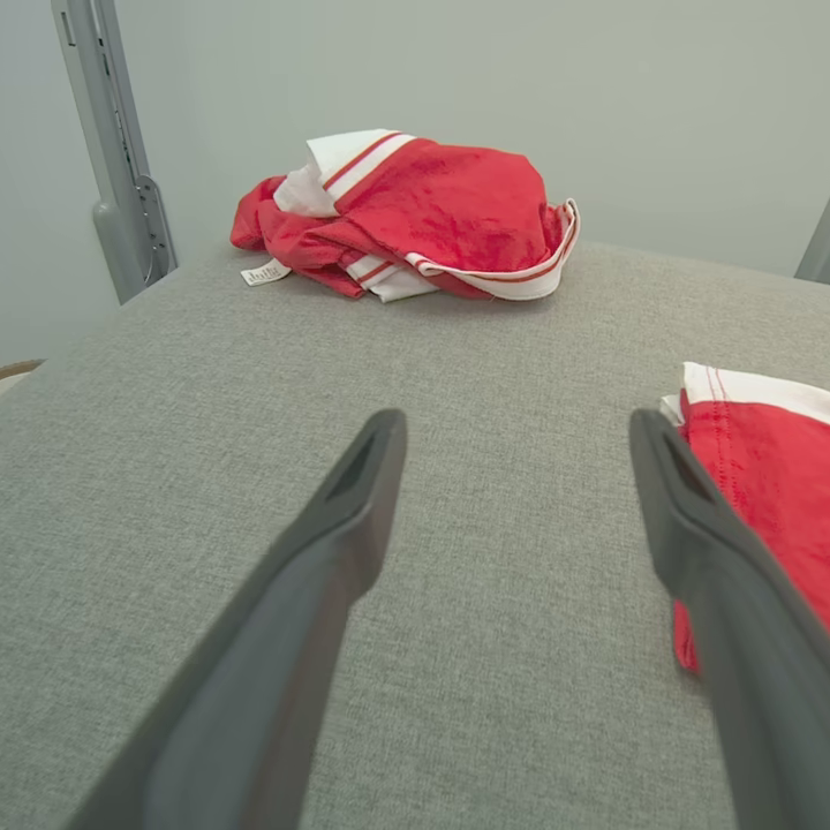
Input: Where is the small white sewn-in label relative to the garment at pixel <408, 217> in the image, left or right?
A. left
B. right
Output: A
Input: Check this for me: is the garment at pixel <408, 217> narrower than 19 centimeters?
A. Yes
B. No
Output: A
